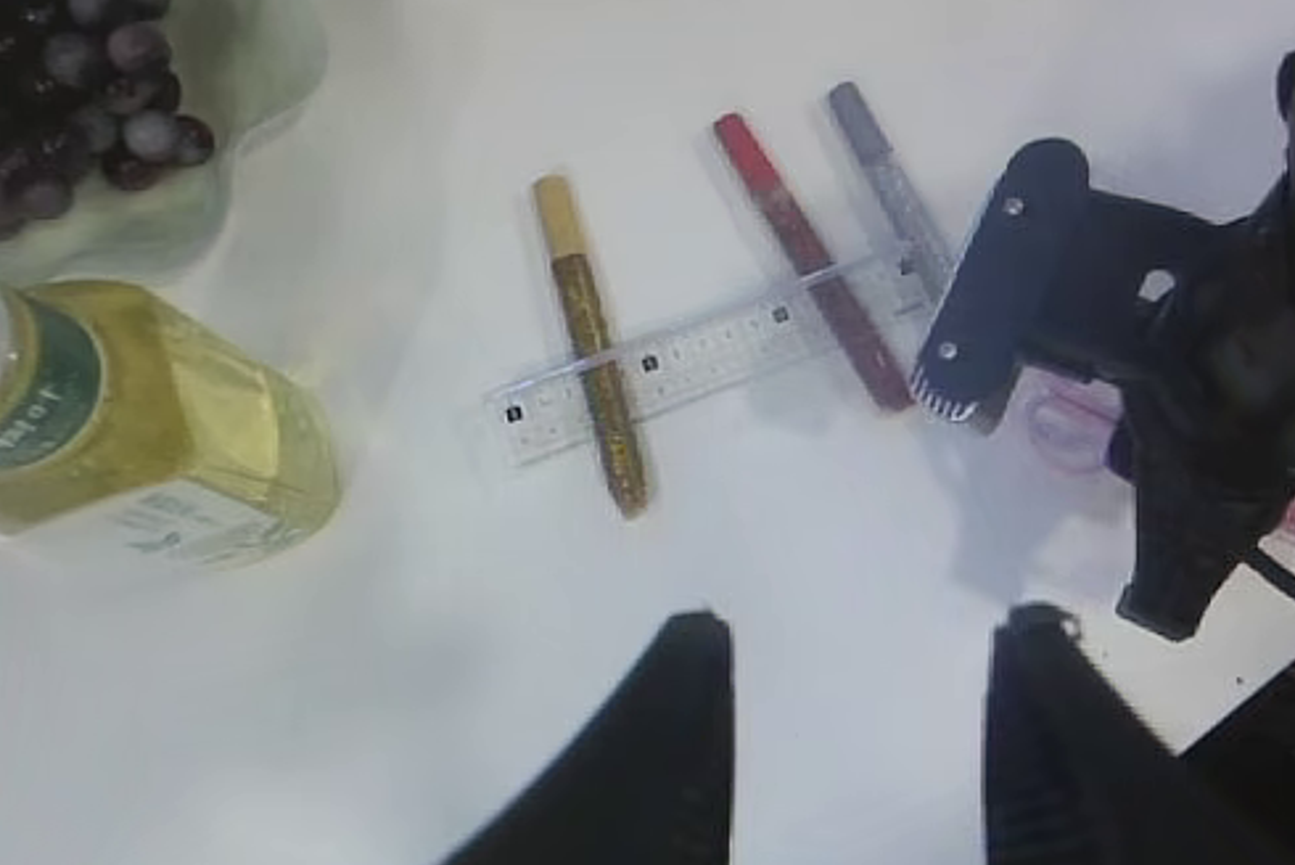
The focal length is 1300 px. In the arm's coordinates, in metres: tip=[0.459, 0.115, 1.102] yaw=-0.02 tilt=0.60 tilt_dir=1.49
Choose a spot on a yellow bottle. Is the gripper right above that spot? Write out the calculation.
Yellow bottle: at (154, 456)
Where the gripper would land: (804, 669)
Offset right in the image ≈ -0.167 m
Offset up in the image ≈ 0.052 m
Image right, in the arm's axes = (cos(yaw), sin(yaw)) = (cos(-0.02), sin(-0.02)) = (1.000, -0.020)
Image up, in the arm's axes = (-sin(yaw), cos(yaw)) = (0.020, 1.000)
Move = offset right × image right + offset up × image up = -0.167 × (1.000, -0.020) + 0.052 × (0.020, 1.000) = (-0.166, 0.055) m
Target = tip + move = (0.459, 0.115) + (-0.166, 0.055) = (0.293, 0.170) m
Distance to move = √((-0.166)² + 0.055²) = 0.175 m
Lined up (within 0.02 m)? 0.175 ≥ 0.02, so no
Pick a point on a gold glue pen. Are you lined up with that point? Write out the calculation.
Gold glue pen: at (593, 342)
Where the gripper would land: (804, 669)
Offset right in the image ≈ -0.078 m
Offset up in the image ≈ 0.113 m
Image right, in the arm's axes = (cos(yaw), sin(yaw)) = (cos(-0.02), sin(-0.02)) = (1.000, -0.020)
Image up, in the arm's axes = (-sin(yaw), cos(yaw)) = (0.020, 1.000)
Move = offset right × image right + offset up × image up = -0.078 × (1.000, -0.020) + 0.113 × (0.020, 1.000) = (-0.076, 0.115) m
Target = tip + move = (0.459, 0.115) + (-0.076, 0.115) = (0.383, 0.230) m
Distance to move = √((-0.076)² + 0.115²) = 0.138 m
Lined up (within 0.02 m)? 0.138 ≥ 0.02, so no
